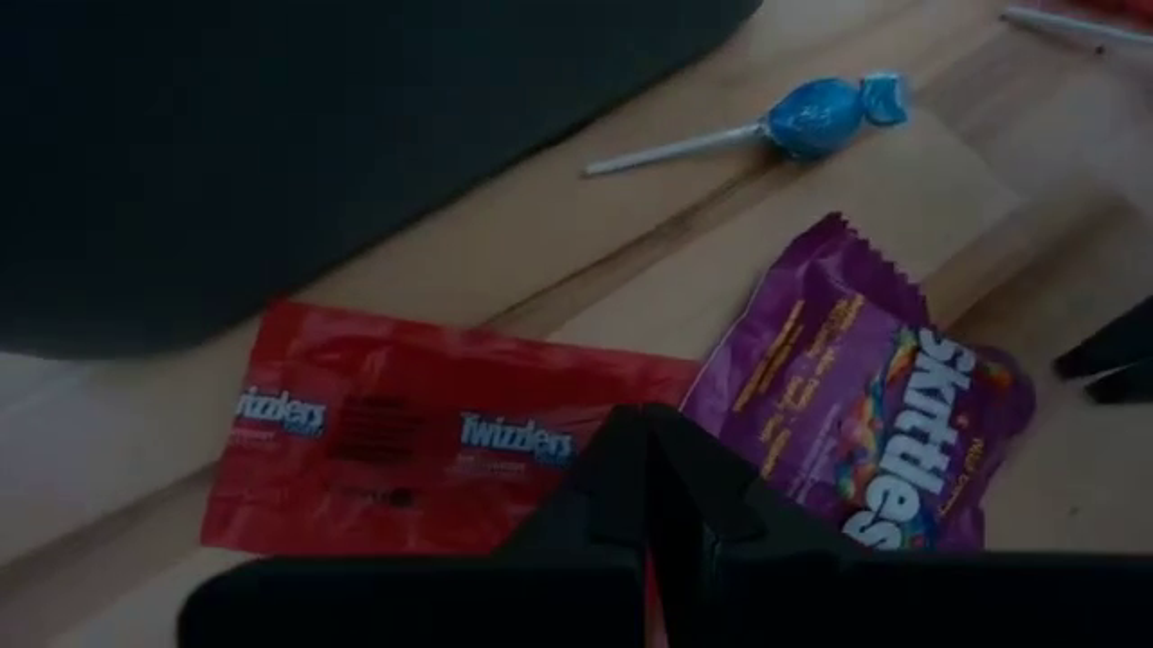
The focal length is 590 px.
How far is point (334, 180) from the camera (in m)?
0.12
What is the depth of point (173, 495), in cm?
13.1
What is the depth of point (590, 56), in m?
0.14
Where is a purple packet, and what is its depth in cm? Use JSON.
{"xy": [865, 427], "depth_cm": 13.8}
